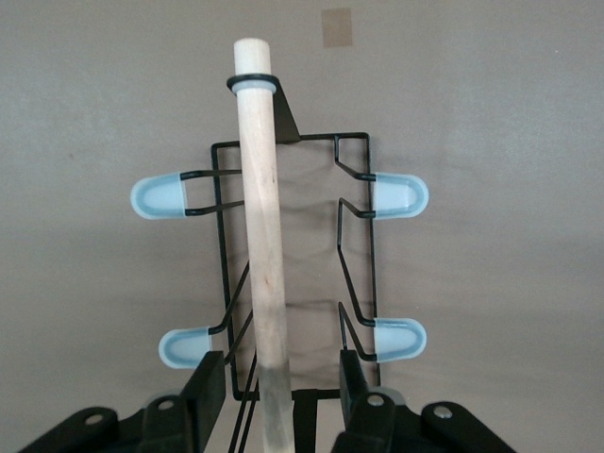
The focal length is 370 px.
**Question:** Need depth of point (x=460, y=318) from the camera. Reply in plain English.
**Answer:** In camera coordinates, point (x=460, y=318) has a depth of 32.0 centimeters.

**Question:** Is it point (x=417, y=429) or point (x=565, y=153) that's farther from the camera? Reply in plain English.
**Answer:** Of the pair point (x=417, y=429) and point (x=565, y=153), the one farther out is point (x=565, y=153).

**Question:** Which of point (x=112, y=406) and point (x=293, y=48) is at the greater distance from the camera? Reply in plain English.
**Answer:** Between point (x=112, y=406) and point (x=293, y=48), the greater distance from the camera belongs to point (x=112, y=406).

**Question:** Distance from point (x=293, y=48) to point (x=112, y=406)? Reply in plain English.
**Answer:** As the crow flies, point (x=112, y=406) to point (x=293, y=48) is 36.6 centimeters.

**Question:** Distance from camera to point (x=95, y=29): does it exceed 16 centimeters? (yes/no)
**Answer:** yes

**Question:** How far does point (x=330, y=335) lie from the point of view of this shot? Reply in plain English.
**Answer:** Point (x=330, y=335) appears at a camera distance of 32.8 centimeters.

